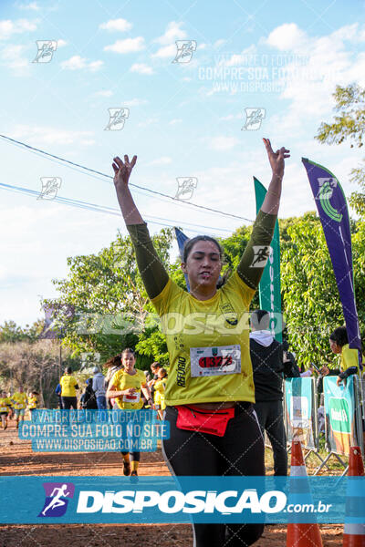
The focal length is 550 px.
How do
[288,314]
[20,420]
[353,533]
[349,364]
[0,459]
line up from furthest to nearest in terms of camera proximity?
[20,420], [288,314], [0,459], [349,364], [353,533]

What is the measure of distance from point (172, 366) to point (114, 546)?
249 centimetres

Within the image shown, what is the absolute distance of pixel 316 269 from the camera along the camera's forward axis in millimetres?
13320

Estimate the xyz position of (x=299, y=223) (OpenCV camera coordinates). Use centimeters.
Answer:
(323, -137, 1516)

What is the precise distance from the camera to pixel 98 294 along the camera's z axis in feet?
112

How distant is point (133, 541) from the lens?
176 inches

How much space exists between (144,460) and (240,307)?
8058mm

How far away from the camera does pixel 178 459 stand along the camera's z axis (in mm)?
2525

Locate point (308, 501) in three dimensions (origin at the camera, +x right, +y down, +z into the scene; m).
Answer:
(0.86, 1.55, 3.74)

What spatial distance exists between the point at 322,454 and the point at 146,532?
5.13 meters

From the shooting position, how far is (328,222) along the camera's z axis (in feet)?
23.3

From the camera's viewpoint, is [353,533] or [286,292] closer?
[353,533]

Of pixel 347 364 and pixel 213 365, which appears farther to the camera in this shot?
pixel 347 364

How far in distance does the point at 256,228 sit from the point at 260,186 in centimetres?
630

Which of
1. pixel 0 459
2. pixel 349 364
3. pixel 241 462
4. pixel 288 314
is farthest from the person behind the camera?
pixel 288 314

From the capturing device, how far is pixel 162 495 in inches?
136

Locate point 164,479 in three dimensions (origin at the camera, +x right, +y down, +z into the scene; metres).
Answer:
(-0.24, 2.82, 7.54)

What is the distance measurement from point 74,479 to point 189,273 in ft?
18.9

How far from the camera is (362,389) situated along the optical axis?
6289 mm

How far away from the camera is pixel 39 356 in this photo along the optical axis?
56031 mm

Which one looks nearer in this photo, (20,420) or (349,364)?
(349,364)

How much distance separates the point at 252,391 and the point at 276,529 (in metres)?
2.79

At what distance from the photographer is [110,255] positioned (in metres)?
34.2
